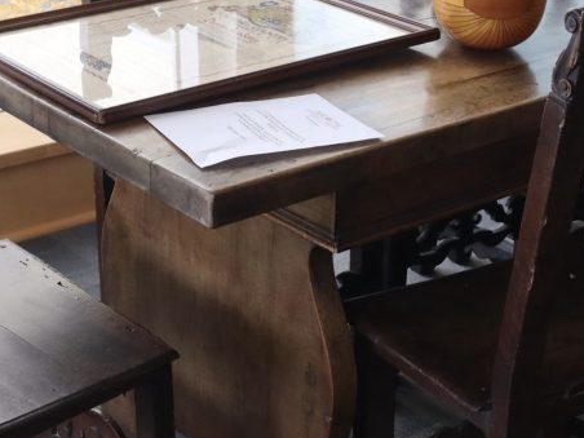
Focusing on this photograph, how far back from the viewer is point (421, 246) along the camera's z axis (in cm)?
275

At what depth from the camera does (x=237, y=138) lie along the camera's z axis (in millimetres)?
1667

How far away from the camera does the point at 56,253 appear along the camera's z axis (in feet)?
10.4

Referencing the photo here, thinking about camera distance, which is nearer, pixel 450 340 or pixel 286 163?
pixel 286 163

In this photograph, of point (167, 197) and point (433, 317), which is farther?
point (433, 317)

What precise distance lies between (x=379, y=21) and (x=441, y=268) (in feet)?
3.76

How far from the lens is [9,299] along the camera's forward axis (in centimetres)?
195

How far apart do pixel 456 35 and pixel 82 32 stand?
55cm

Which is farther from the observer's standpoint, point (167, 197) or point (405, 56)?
point (405, 56)

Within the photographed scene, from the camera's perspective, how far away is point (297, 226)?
1816 millimetres

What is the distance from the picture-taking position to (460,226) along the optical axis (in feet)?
9.30

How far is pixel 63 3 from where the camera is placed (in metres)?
3.52

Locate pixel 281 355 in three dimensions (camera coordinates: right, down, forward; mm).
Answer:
(-16, 200, 2017)

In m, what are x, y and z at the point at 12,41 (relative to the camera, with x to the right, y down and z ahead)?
(-0.40, -0.25, 1.96)

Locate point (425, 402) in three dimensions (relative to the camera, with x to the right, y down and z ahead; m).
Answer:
(0.25, 0.34, 2.60)

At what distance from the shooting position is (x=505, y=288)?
6.75ft

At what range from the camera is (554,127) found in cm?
154

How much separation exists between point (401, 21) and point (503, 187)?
0.32m

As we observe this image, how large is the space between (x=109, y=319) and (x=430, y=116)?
0.53 metres

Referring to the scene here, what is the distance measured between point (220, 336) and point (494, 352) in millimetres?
470

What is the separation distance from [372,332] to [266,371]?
216 millimetres
